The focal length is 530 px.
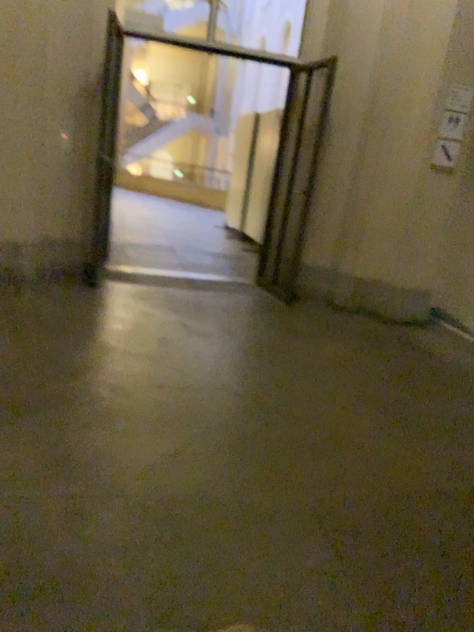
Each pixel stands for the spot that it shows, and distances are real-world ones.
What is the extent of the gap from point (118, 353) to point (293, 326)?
5.28 ft

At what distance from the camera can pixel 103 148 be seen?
439cm

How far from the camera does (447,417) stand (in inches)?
118

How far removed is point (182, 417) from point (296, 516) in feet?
2.61

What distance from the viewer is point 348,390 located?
3.14m

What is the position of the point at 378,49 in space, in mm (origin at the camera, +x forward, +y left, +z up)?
(4562, -1218, 2233)

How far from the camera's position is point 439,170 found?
4.46m

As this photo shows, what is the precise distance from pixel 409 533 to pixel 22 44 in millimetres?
3987

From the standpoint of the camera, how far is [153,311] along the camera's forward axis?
410 cm

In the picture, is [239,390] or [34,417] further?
[239,390]

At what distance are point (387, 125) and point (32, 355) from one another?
348cm

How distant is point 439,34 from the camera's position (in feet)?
13.9

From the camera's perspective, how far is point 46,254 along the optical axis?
445 cm

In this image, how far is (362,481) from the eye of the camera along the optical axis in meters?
2.22

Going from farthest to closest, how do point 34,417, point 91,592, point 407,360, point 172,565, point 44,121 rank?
point 44,121 > point 407,360 > point 34,417 > point 172,565 > point 91,592

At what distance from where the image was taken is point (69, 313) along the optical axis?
370cm

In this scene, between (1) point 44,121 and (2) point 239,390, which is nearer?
(2) point 239,390

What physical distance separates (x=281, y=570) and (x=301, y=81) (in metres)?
4.21

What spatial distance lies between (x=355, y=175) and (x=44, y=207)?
2721 millimetres

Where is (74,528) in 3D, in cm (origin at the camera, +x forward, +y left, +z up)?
(171, 52, -70)

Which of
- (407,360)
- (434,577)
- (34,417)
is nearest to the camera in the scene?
(434,577)

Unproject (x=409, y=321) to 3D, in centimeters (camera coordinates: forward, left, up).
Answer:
(469, -154, -11)

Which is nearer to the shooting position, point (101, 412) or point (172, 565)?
point (172, 565)
